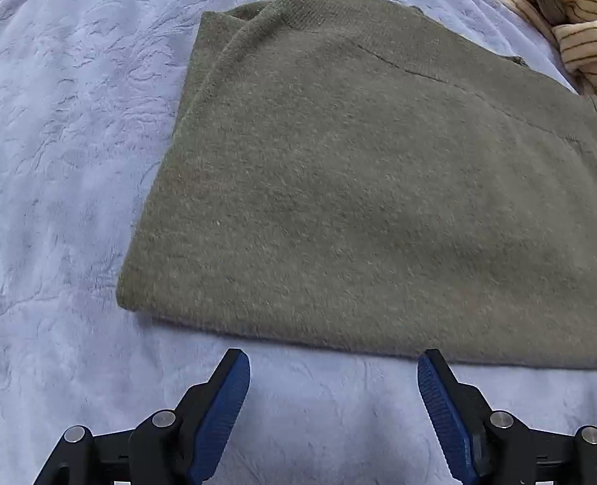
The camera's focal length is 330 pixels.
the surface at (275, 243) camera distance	18.0 centimeters
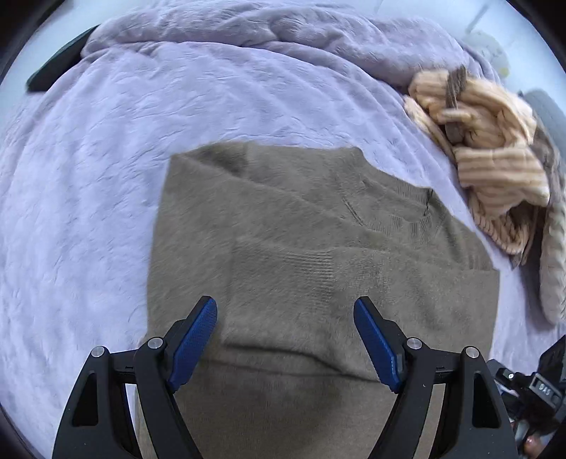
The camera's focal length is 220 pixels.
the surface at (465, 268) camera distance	22.2 centimeters
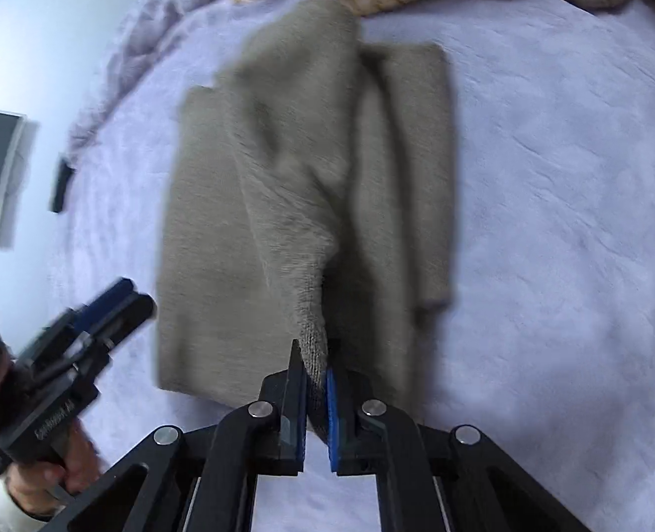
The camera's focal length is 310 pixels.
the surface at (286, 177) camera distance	13.5 centimeters
